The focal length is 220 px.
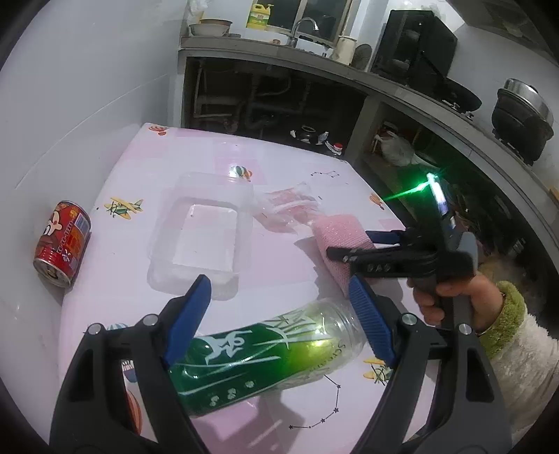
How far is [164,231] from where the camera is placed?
10.01 inches

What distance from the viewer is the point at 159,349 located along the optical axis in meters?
0.060

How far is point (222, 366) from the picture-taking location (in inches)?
4.40

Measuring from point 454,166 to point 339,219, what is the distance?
1164 millimetres

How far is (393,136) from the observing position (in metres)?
0.910

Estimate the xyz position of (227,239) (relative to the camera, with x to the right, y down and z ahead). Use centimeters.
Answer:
(-7.0, 2.2, 27.6)

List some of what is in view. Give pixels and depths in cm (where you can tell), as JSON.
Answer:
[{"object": "pink table", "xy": [285, 168], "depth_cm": 45.2}, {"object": "green bottle", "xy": [266, 357], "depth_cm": 12.5}, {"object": "clear tray", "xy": [203, 241]}]

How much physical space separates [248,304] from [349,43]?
175.6 cm

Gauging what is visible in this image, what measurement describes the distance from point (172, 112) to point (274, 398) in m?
1.204

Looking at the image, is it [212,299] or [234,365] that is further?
[212,299]

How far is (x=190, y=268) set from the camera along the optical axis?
22.9 centimetres

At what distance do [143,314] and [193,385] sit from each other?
0.116m

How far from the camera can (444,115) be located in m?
0.510

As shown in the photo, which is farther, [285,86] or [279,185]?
[285,86]

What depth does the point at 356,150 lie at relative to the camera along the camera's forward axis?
1.095 meters

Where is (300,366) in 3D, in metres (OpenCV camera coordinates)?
(0.014, 0.103, 0.128)

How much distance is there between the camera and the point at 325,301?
0.178 m

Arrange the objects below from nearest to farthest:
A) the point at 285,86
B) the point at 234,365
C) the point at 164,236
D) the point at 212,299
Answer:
the point at 234,365 < the point at 212,299 < the point at 164,236 < the point at 285,86
